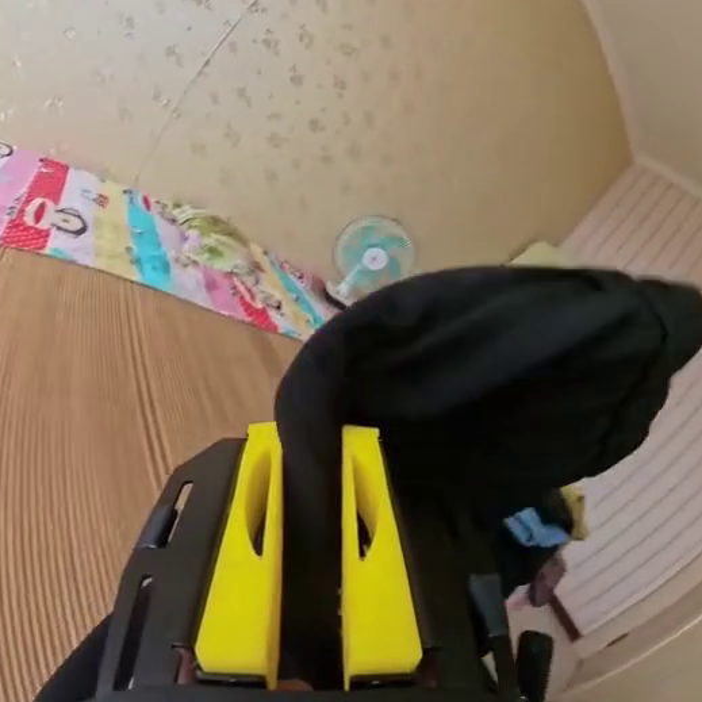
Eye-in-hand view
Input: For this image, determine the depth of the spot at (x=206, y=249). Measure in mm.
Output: It's about 1065 mm away.
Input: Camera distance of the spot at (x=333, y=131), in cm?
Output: Roughly 132.4 cm from the viewpoint.
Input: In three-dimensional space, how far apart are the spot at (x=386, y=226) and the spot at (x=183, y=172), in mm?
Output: Roughly 749 mm.
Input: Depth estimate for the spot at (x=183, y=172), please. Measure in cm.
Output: About 117.1 cm from the camera.
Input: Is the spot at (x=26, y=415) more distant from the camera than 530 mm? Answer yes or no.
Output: no
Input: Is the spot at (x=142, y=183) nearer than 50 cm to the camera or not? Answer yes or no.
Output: no
